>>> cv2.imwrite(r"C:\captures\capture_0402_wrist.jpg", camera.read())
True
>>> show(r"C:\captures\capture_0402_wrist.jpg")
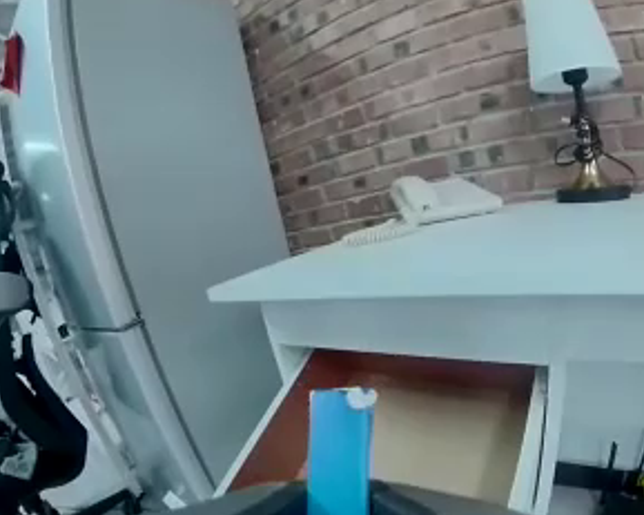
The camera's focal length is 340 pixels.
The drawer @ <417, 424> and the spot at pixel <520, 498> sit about 18.6 centimeters from each other.
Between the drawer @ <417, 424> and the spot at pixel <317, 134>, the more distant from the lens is the spot at pixel <317, 134>.
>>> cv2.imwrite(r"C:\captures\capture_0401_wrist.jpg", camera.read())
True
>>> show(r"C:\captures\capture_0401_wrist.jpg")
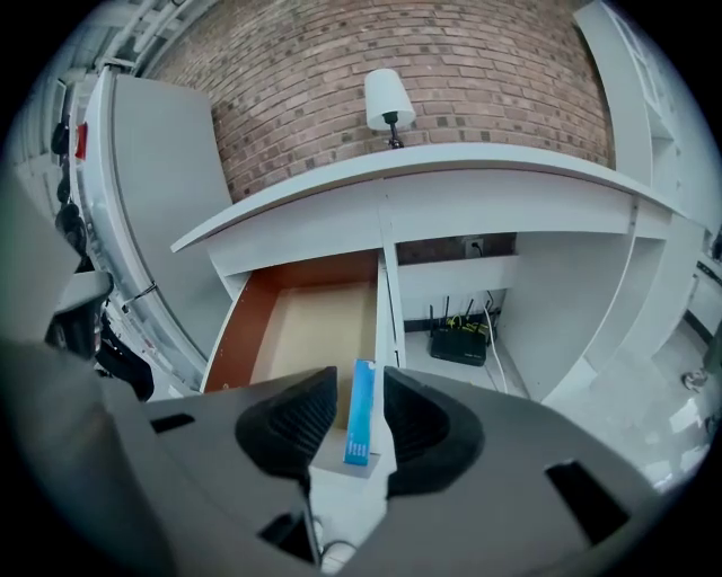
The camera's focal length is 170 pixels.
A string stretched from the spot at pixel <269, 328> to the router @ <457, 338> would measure 79.0 centimeters.
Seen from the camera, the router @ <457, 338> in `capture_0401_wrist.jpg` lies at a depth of 73.2 centimeters.
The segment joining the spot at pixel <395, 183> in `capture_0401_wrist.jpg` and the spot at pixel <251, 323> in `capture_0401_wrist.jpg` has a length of 35.1 centimeters.
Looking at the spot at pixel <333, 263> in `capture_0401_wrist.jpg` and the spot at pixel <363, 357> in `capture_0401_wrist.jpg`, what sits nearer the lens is the spot at pixel <363, 357> in `capture_0401_wrist.jpg`.
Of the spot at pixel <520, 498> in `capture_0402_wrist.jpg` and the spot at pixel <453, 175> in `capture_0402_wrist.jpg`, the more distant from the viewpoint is the spot at pixel <453, 175> in `capture_0402_wrist.jpg`.
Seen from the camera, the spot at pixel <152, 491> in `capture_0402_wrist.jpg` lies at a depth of 94.4 centimeters.
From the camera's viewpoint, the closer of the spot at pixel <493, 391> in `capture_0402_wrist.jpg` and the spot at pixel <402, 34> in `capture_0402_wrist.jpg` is the spot at pixel <493, 391> in `capture_0402_wrist.jpg`.
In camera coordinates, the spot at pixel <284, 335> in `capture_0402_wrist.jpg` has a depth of 38.8 centimeters.
